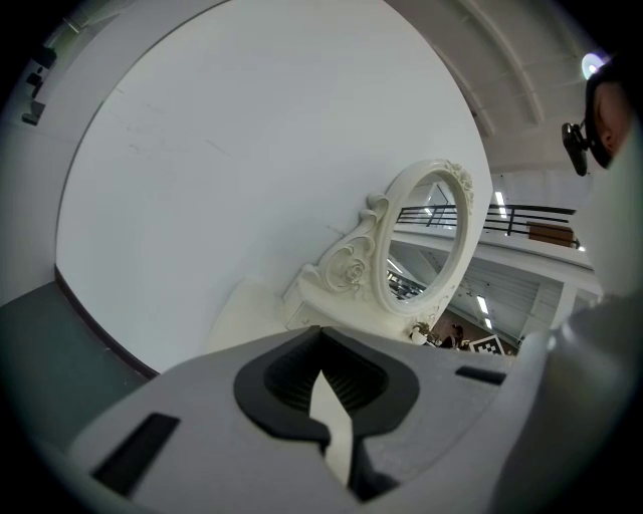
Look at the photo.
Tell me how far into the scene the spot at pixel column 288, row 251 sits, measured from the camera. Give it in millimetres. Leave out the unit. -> 419
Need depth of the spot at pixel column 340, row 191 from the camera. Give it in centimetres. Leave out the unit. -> 42.7
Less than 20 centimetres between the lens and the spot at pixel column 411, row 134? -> Nope
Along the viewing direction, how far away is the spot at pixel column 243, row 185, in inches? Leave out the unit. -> 13.9
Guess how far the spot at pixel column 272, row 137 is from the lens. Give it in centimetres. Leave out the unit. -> 34.5
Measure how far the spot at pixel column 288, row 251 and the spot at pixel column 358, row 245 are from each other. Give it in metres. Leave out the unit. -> 0.200
